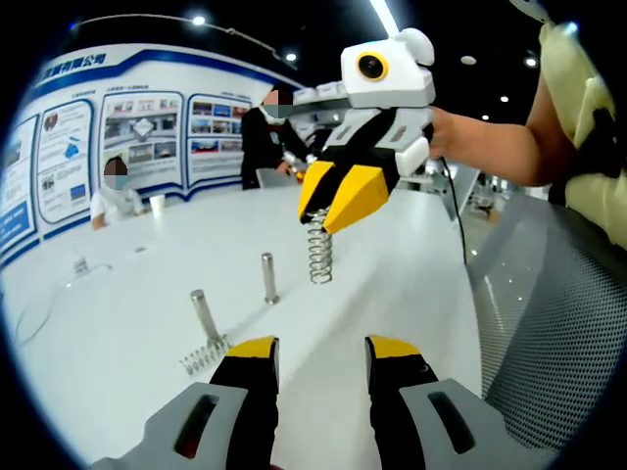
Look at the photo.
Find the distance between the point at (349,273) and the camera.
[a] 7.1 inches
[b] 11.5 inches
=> b
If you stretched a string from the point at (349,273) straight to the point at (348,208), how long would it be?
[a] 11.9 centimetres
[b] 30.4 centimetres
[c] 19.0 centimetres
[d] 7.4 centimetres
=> c
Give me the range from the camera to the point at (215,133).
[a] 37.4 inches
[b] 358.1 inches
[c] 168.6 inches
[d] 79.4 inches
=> d
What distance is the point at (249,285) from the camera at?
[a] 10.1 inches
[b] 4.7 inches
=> a
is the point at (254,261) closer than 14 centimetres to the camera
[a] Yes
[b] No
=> b
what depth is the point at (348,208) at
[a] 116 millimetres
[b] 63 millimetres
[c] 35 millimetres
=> a
